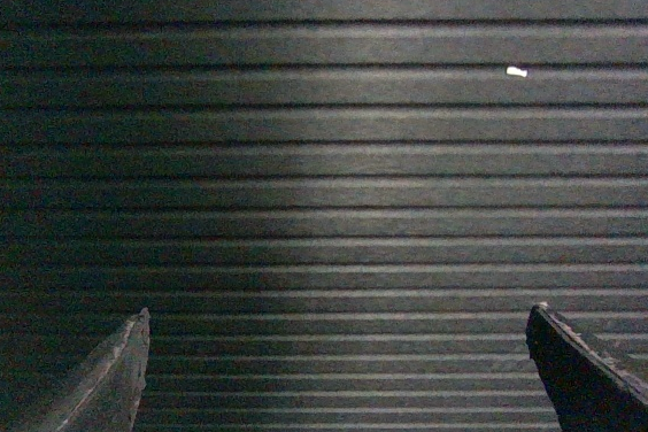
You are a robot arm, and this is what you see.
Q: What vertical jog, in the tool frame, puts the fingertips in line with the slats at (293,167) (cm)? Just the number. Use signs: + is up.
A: -4.8
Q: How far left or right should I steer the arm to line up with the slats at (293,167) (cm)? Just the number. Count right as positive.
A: -1.0
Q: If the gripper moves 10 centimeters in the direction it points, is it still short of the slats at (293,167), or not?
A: Yes.
